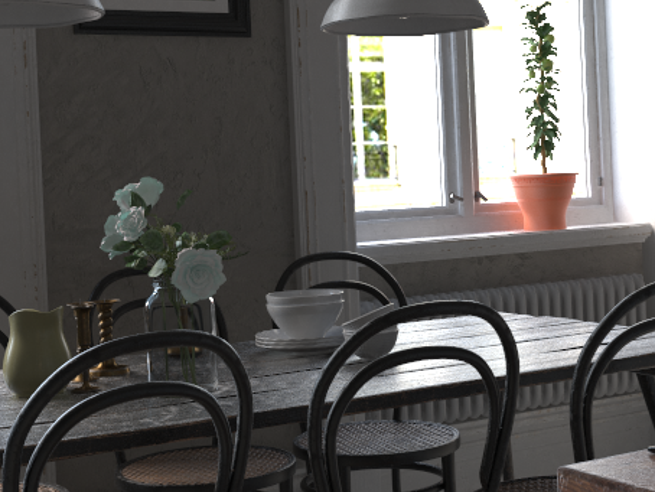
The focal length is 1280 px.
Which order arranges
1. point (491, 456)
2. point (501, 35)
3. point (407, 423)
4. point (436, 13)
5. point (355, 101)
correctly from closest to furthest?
1. point (491, 456)
2. point (436, 13)
3. point (407, 423)
4. point (355, 101)
5. point (501, 35)

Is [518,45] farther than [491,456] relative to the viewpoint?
Yes

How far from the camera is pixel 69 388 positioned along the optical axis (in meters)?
2.59

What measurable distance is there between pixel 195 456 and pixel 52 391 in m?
1.49

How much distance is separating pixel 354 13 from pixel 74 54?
3.41 ft

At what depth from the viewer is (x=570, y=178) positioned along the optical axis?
176 inches

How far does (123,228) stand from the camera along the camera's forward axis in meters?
2.37

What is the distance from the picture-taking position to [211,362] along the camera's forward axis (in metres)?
2.42

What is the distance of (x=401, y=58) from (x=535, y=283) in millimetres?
4405

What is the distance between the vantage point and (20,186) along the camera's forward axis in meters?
3.34

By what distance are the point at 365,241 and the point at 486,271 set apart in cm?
44

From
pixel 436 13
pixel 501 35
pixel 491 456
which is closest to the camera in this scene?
pixel 491 456

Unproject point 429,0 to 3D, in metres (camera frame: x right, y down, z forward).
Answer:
(0.21, -0.52, 2.66)

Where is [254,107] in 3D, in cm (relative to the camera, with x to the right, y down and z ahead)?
(-21, -40, 369)

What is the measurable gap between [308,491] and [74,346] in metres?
0.74

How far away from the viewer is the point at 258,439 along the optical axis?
3.72 meters

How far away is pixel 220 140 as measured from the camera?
143 inches

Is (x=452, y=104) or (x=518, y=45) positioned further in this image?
(x=518, y=45)

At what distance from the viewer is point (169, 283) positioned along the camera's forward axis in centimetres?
240

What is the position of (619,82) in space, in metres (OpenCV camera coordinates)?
(1.10, -0.61, 4.74)

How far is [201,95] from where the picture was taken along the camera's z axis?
11.8ft

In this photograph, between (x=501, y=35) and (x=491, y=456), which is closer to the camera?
(x=491, y=456)

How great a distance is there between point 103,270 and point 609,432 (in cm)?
207
